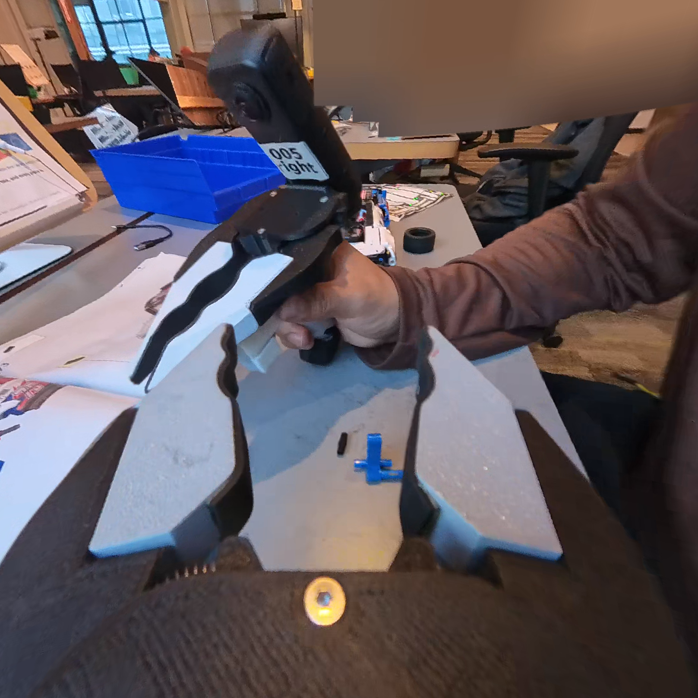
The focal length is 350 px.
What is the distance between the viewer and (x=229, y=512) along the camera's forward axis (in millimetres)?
68

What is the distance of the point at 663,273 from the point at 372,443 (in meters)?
0.278

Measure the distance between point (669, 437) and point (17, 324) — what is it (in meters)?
0.590

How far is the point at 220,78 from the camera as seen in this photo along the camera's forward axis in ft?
0.562

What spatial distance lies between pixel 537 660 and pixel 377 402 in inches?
8.80

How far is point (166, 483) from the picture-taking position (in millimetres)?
68

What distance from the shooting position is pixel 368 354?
30.0 centimetres

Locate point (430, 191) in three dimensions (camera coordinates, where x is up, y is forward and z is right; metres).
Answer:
(0.309, 0.703, 0.155)

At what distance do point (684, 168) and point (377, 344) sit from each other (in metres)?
0.243

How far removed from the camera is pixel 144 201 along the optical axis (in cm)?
64.7

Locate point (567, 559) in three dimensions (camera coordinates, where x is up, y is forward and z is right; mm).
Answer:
(-35, 60, 36)

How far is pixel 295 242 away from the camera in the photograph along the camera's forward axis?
20.4cm

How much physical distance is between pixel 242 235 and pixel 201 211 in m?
0.452

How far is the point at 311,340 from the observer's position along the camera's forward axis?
26.6 cm

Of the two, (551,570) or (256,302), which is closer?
(551,570)

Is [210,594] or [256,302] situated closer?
[210,594]

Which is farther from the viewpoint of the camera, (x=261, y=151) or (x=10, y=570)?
(x=261, y=151)

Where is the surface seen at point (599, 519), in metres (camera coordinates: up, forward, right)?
(-0.032, 0.067, 0.046)

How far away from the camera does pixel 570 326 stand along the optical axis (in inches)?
60.84

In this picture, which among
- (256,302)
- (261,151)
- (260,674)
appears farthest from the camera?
(261,151)

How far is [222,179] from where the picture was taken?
2.528 feet

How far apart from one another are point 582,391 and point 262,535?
343 mm

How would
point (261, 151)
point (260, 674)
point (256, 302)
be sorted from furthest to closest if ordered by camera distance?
point (261, 151), point (256, 302), point (260, 674)
